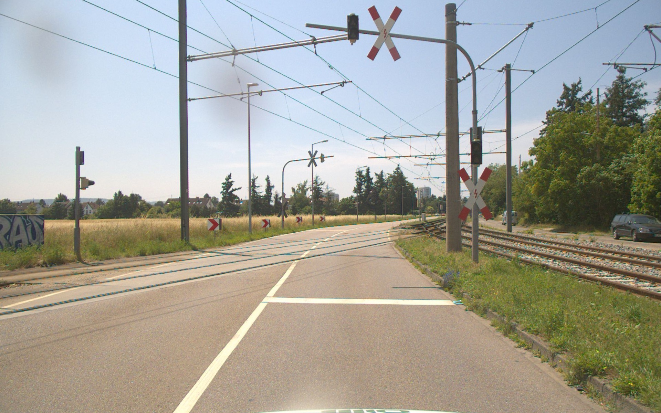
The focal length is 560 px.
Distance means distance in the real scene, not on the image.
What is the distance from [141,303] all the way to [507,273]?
21.8 ft

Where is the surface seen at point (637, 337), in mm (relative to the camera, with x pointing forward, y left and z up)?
(5596, -3039, -1286)

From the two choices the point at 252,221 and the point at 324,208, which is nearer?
the point at 252,221

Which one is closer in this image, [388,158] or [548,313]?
[548,313]

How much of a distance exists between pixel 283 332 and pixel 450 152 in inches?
446

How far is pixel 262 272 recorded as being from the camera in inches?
514

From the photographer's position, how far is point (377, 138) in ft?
150

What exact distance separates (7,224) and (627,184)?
138ft

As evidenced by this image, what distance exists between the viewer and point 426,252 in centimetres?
1708

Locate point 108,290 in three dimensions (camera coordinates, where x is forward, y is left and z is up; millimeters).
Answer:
(10140, 4153, -1527)

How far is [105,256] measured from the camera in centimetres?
1756

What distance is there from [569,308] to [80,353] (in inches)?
229

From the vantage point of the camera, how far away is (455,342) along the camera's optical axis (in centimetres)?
647

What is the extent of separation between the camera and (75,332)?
667 cm

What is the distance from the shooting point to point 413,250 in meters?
17.7

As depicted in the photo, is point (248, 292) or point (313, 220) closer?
point (248, 292)

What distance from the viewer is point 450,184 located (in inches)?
672

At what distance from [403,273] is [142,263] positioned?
7839 millimetres

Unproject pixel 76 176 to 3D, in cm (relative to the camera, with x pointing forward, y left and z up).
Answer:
(1676, 781, 76)

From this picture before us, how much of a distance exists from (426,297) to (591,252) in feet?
41.5

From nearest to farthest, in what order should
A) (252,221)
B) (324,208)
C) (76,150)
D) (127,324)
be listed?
(127,324)
(76,150)
(252,221)
(324,208)

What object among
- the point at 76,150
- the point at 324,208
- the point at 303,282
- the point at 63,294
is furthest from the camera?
the point at 324,208

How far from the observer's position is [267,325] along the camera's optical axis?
738cm
